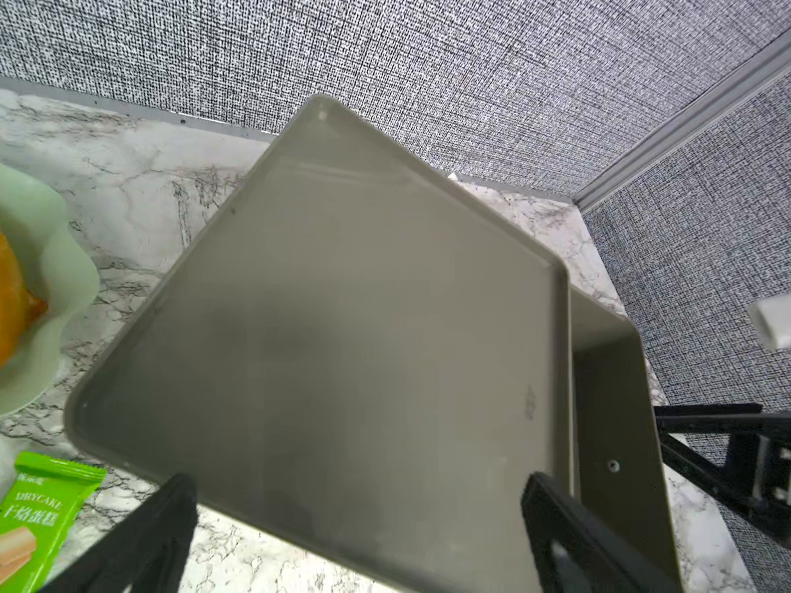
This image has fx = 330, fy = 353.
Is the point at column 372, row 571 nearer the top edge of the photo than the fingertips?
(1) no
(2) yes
1
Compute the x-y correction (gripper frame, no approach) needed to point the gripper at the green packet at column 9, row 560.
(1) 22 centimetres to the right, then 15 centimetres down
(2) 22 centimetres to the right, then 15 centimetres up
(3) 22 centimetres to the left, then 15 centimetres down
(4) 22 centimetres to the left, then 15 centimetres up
3
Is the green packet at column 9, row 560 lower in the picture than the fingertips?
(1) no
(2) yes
2
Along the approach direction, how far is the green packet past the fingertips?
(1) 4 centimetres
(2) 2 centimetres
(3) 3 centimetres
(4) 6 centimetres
4
